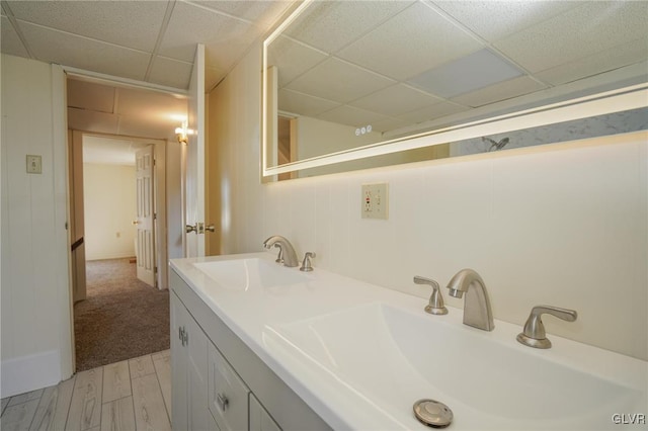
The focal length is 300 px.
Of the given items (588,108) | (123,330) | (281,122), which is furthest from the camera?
(123,330)

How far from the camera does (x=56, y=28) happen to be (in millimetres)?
1432

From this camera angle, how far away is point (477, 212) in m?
0.67

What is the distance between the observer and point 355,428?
0.33m

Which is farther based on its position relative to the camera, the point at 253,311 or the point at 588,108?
the point at 253,311

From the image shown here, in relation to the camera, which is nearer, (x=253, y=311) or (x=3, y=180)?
(x=253, y=311)

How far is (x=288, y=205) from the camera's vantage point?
1367 millimetres

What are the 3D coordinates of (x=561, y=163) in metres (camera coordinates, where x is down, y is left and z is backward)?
(-0.10, -0.44, -0.55)

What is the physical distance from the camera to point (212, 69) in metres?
1.93

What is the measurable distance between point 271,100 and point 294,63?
0.22 m

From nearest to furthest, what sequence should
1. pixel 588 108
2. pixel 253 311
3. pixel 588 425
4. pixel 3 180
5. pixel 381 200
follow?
pixel 588 425, pixel 588 108, pixel 253 311, pixel 381 200, pixel 3 180

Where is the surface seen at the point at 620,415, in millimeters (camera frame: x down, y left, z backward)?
(269, -398, -396)

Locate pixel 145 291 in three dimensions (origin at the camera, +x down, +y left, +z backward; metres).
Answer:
(0.96, 2.25, -3.72)

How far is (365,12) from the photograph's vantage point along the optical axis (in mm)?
959

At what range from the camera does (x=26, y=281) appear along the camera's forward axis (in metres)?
1.80

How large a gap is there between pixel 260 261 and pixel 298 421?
3.14ft

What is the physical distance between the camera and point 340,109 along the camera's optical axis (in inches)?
42.9

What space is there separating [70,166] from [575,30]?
4166 millimetres

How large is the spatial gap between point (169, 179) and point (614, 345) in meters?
4.20

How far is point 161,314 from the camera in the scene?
9.66ft

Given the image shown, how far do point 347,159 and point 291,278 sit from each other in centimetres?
49

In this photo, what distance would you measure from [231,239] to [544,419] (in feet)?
6.03

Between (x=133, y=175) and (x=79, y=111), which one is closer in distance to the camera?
(x=79, y=111)
